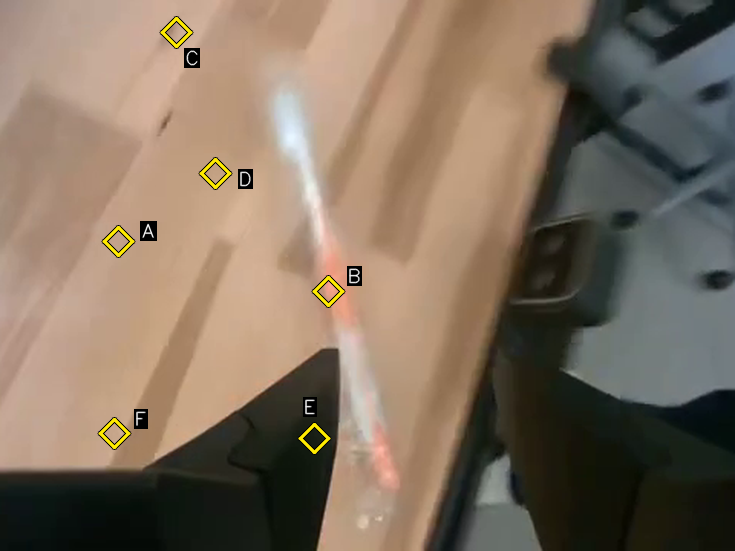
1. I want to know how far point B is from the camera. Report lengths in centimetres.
roughly 23.5 cm
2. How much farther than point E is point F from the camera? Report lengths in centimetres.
roughly 11.7 cm
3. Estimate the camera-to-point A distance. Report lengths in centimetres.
roughly 20.7 cm
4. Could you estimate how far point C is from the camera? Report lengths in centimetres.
roughly 22.7 cm
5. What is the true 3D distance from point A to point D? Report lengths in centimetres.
roughly 5.0 cm
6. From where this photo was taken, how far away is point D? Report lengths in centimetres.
roughly 22.5 cm
